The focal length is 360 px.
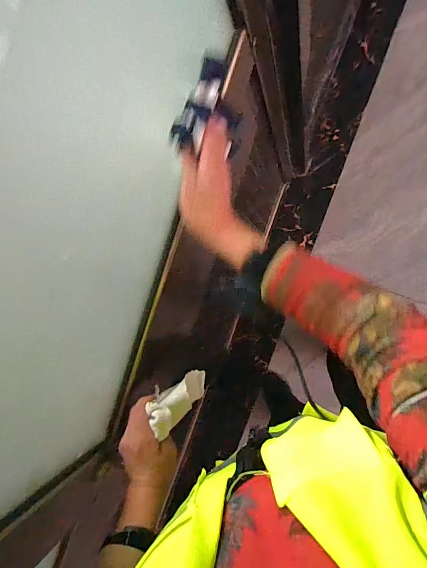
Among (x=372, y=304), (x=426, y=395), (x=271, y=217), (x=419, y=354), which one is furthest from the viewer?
(x=271, y=217)

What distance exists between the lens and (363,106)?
4.342 feet

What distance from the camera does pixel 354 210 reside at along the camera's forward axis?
135.5 cm

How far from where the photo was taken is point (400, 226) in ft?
4.311

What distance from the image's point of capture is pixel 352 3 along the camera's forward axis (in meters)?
1.273

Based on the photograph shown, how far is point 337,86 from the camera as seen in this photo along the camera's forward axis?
129.8cm

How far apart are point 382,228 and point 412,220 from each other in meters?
0.102

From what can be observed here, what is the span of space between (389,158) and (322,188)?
248 millimetres

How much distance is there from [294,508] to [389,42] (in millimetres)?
1583

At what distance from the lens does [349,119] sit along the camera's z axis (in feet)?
4.352

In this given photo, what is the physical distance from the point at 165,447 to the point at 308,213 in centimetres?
107.8

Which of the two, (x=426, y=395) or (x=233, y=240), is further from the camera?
(x=233, y=240)

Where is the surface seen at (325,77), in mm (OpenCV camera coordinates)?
(393, -723, 1276)

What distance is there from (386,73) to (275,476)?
1.474 m

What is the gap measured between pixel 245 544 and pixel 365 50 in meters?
1.563

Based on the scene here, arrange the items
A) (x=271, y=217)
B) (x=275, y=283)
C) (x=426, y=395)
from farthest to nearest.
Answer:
(x=271, y=217) → (x=275, y=283) → (x=426, y=395)

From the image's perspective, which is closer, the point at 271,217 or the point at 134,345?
the point at 134,345

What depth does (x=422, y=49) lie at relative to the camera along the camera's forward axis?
126.3 centimetres

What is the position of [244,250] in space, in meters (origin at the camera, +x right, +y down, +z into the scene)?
(0.035, -0.037, 0.411)

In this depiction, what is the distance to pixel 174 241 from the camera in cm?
51.9

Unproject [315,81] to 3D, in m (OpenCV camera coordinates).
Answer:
(0.358, -0.710, 1.281)

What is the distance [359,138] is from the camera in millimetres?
1332

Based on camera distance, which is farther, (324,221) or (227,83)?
(324,221)
